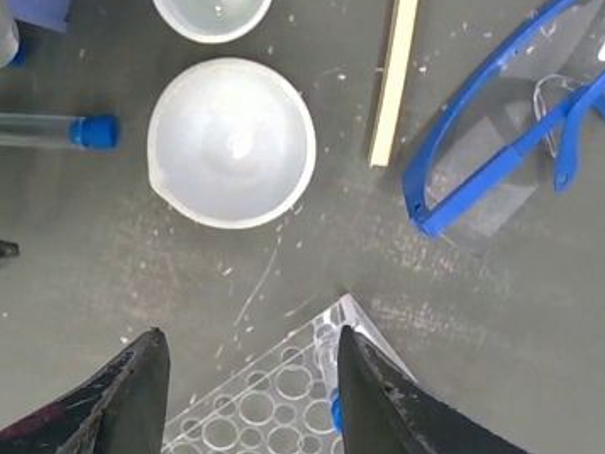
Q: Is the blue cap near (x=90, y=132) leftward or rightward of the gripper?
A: left
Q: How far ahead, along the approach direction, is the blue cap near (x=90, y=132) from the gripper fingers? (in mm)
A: 132
